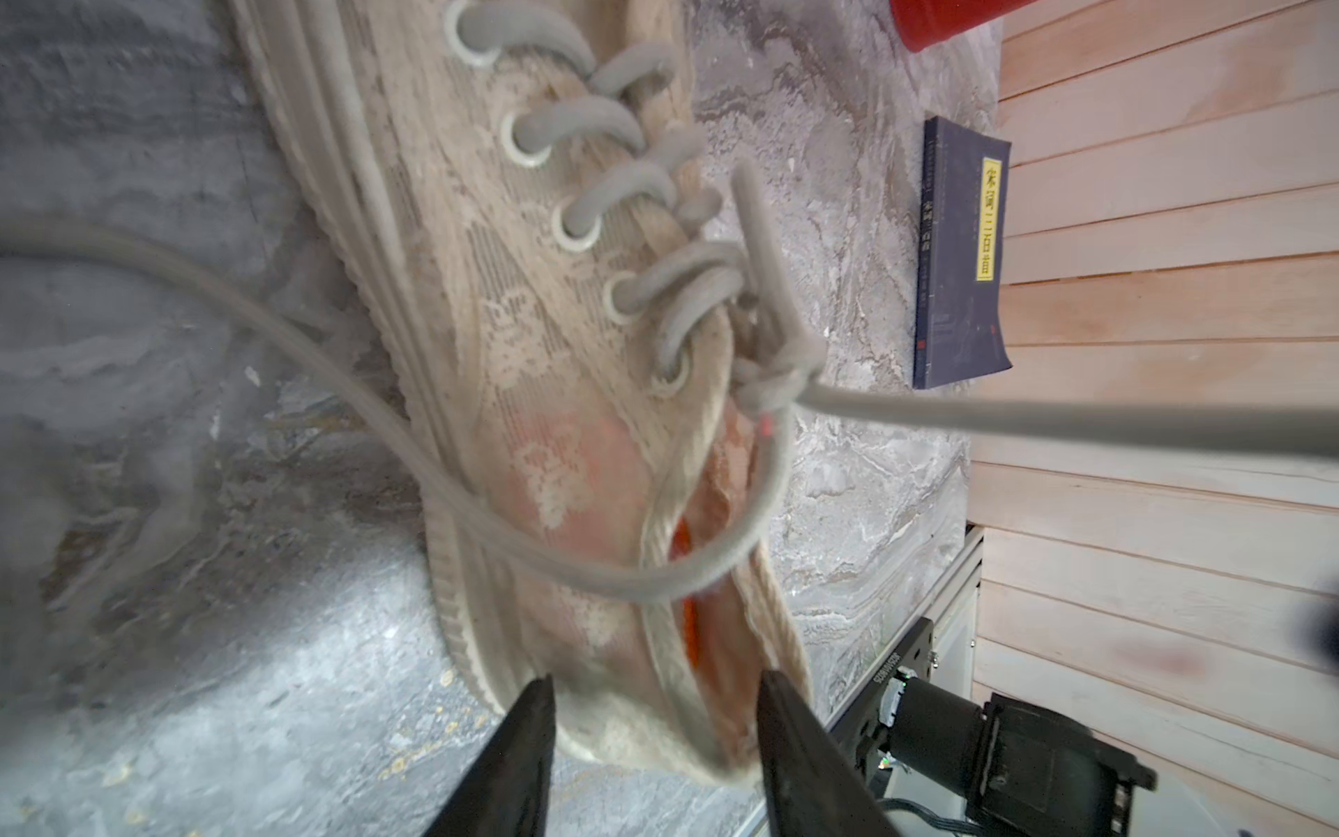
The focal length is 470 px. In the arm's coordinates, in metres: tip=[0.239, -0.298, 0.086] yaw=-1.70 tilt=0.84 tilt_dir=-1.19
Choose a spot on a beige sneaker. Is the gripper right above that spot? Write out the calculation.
Beige sneaker: at (490, 228)
Spot straight below the gripper: (657, 694)
Offset right in the picture ≈ -0.025 m
Offset up in the picture ≈ 0.083 m
Picture right, in the arm's axes = (cos(yaw), sin(yaw)) = (cos(-1.70), sin(-1.70)) = (-0.129, -0.992)
Picture up, in the arm's axes = (-sin(yaw), cos(yaw)) = (0.992, -0.129)
Move = offset right × picture right + offset up × picture up = -0.025 × (-0.129, -0.992) + 0.083 × (0.992, -0.129) = (0.086, 0.014) m
New position = tip + move = (0.239, -0.298) + (0.086, 0.014) = (0.325, -0.284) m
Distance to move = √(0.086² + 0.014²) = 0.087 m
Lined up (within 0.02 m)? 0.087 ≥ 0.02, so no
